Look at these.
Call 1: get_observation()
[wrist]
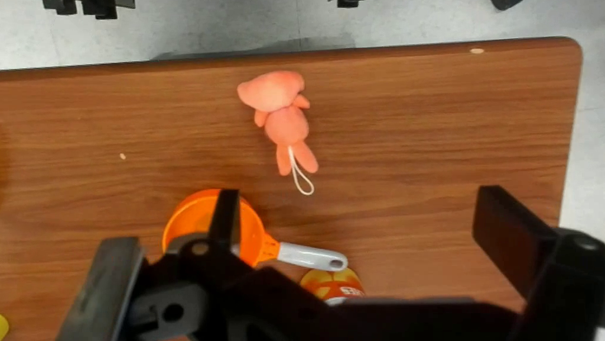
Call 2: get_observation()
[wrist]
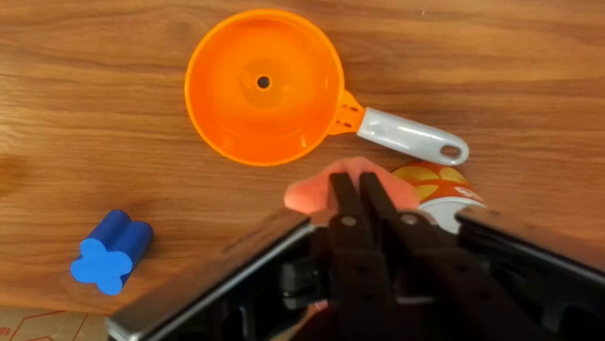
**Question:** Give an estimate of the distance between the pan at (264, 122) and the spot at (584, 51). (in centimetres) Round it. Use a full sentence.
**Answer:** Going straight from the pan at (264, 122) to the spot at (584, 51) covers 19 cm.

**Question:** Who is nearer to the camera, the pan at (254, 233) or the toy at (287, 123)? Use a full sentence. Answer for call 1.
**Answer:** Between the pan at (254, 233) and the toy at (287, 123), the lens is nearest to the toy.

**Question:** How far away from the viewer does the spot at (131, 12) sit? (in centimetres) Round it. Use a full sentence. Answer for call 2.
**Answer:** In camera coordinates, the spot at (131, 12) has a depth of 25 cm.

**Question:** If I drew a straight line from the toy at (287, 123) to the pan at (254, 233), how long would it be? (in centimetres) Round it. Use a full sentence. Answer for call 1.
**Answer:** distance from the toy at (287, 123) to the pan at (254, 233) is roughly 11 cm

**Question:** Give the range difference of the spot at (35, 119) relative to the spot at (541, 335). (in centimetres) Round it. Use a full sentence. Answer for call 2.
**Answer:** Depth-wise, the spot at (35, 119) exceeds the spot at (541, 335) by 20 cm.

